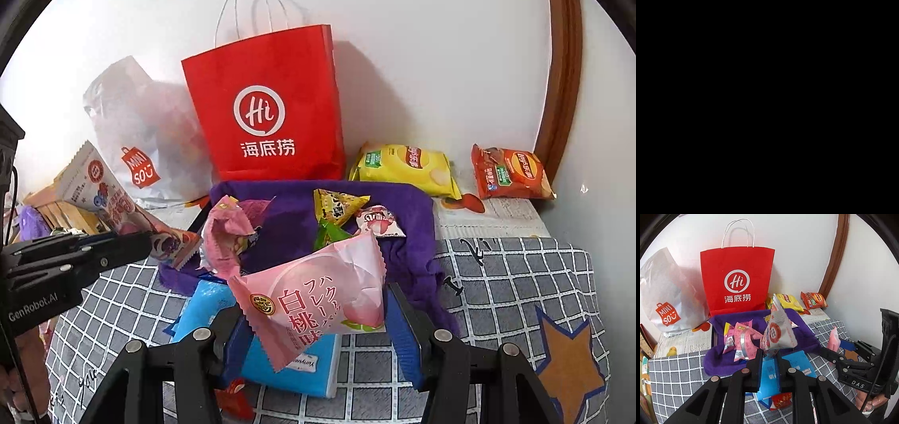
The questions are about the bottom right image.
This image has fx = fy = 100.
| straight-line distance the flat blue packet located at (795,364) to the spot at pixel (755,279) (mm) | 282 |
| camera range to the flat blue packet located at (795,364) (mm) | 219 |
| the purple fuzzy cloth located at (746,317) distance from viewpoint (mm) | 373 |
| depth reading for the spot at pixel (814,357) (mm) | 306 |
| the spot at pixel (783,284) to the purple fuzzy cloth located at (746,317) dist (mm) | 270 |
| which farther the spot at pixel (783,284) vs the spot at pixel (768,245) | spot at pixel (783,284) |
